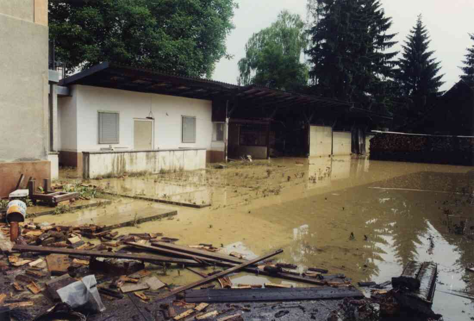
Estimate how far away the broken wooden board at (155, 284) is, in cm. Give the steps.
Edge pixels: (145, 277), (159, 288)
True size ~ 22.0 cm
Size in pixels = sqrt((159 - 145)**2 + (288 - 277)**2) = 18 px
Focal length ~ 380 px
Distance = focal length * true size / size in pixels = 380 * 22.0 / 18 = 464.4 cm
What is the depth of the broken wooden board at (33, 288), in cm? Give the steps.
Edge pixels: (29, 283), (39, 293)
True size ~ 15.4 cm
Size in pixels = sqrt((39 - 29)**2 + (293 - 283)**2) = 14 px
Distance = focal length * true size / size in pixels = 380 * 15.4 / 14 = 418.0 cm
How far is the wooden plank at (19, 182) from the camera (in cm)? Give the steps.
Edge pixels: (23, 173), (16, 190)
True size ~ 40.5 cm
Size in pixels = sqrt((23 - 16)**2 + (190 - 173)**2) = 18 px
Distance = focal length * true size / size in pixels = 380 * 40.5 / 18 = 855.0 cm
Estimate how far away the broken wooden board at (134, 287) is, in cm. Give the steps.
Edge pixels: (120, 289), (147, 285)
True size ~ 31.8 cm
Size in pixels = sqrt((147 - 120)**2 + (289 - 285)**2) = 27 px
Distance = focal length * true size / size in pixels = 380 * 31.8 / 27 = 447.6 cm
